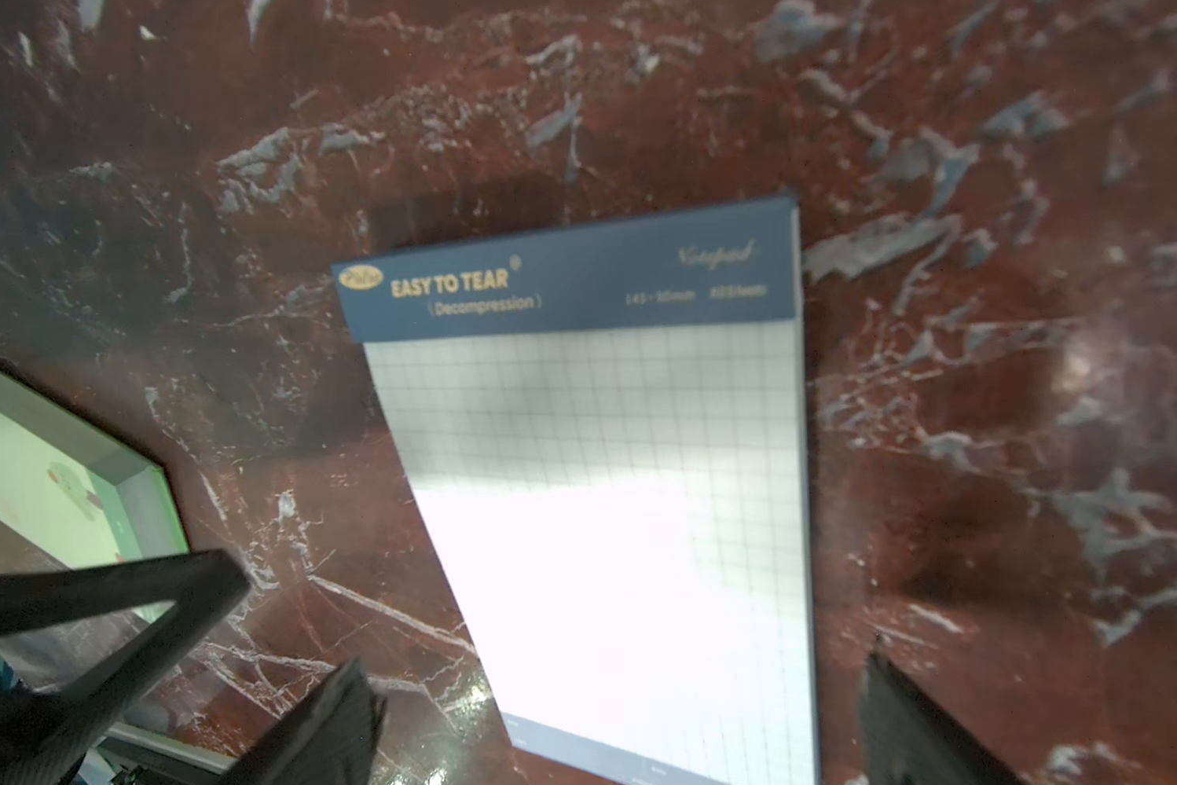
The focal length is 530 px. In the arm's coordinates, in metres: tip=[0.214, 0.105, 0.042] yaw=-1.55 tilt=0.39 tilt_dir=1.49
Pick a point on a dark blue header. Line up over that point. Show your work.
Dark blue header: at (689, 267)
Where the gripper would land: (658, 581)
Error right in the picture ≈ 0.003 m
Error up in the picture ≈ 0.066 m
Picture right, in the arm's axes = (cos(yaw), sin(yaw)) = (cos(-1.55), sin(-1.55)) = (0.021, -1.000)
Picture up, in the arm's axes = (-sin(yaw), cos(yaw)) = (1.000, 0.021)
Move = error right × picture right + error up × picture up = 0.003 × (0.021, -1.000) + 0.066 × (1.000, 0.021) = (0.066, -0.002) m
Goal = tip + move = (0.214, 0.105) + (0.066, -0.002) = (0.280, 0.103) m
Length of the move = √(0.066² + (-0.002)²) = 0.066 m
Lined up before moving (within 0.02 m)? 0.066 ≥ 0.02, so no
